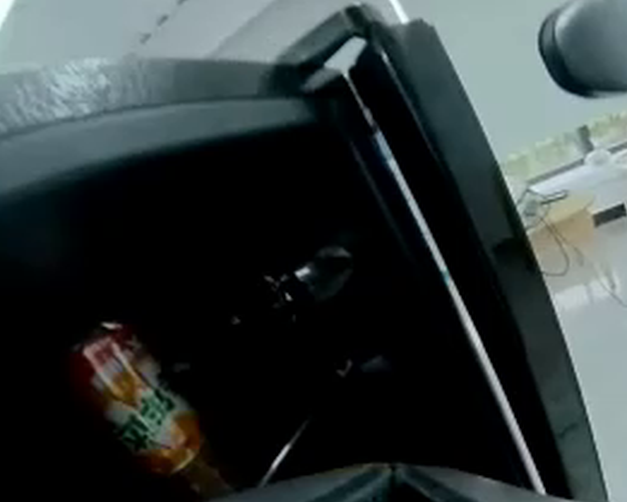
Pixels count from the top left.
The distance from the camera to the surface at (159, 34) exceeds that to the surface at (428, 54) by 3100 millimetres.
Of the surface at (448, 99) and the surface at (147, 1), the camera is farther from the surface at (147, 1).
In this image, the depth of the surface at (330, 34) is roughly 192 millimetres.
